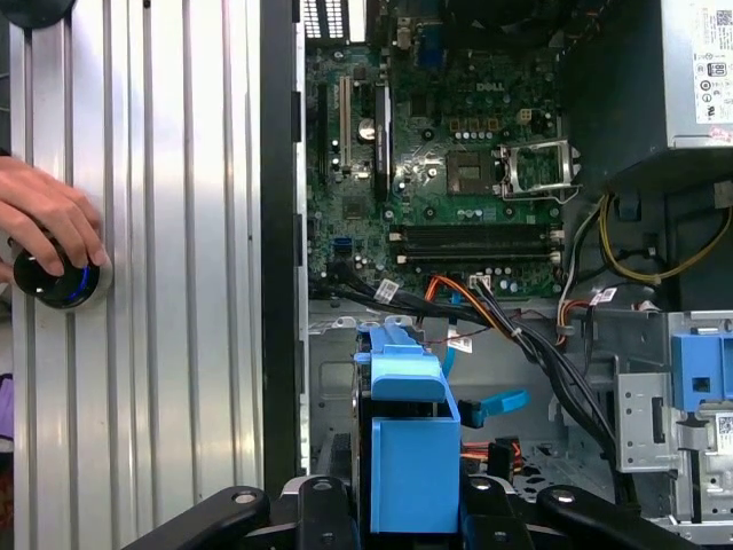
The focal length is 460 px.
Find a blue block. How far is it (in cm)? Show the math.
Position in the image: (701, 358)
Edges: (702, 335), (702, 400)
Span in the image = 400 - 335 = 65 px
True span: about 3.9 cm
Depth = focal length * true span / span in the image = 460 * 3.9 / 65 = 27.6 cm
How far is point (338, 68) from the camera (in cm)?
43.4
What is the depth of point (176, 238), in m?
0.447
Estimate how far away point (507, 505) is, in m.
0.107
